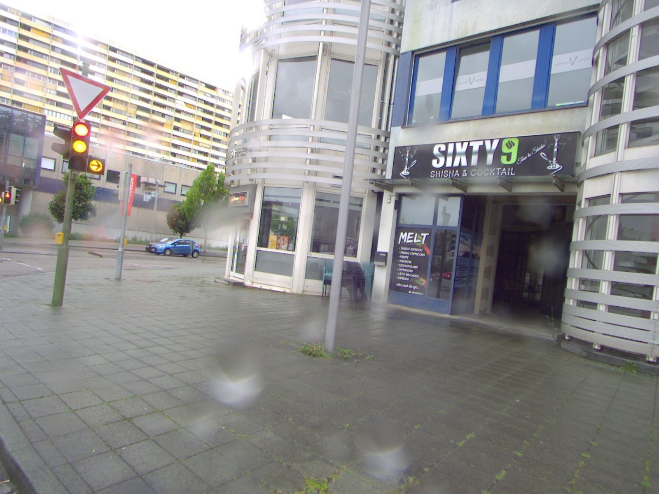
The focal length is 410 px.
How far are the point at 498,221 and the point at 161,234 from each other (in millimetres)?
52509

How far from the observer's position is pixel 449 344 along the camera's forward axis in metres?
6.82

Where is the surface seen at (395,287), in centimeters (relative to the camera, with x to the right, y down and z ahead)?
(188, 111, 1164)

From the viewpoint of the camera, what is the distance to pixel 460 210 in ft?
34.8

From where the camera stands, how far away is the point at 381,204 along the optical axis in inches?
507

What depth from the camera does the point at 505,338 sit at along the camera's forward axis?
7.99 meters

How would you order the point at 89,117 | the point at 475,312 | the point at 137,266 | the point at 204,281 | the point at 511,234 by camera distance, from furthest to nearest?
the point at 511,234 > the point at 137,266 > the point at 204,281 > the point at 475,312 > the point at 89,117

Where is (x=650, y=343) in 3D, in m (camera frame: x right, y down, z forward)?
(4.87, 1.41, 6.17)

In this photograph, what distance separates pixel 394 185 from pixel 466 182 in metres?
2.08

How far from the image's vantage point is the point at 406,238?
11566 mm

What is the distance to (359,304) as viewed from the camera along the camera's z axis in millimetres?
11175

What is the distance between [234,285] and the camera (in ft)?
42.3

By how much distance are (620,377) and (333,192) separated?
848 cm

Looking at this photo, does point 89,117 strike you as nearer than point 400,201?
Yes

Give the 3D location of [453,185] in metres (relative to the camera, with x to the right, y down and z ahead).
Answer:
(2.93, -1.40, 9.65)

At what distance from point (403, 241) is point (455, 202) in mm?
1793

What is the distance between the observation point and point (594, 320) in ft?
22.3

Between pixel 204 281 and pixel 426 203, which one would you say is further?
pixel 204 281

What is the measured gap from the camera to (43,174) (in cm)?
4724

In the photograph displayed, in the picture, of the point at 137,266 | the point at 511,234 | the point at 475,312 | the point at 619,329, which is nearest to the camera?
the point at 619,329

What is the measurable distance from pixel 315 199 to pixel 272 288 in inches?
119

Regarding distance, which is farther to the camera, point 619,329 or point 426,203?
point 426,203

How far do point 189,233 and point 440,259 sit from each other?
4899cm
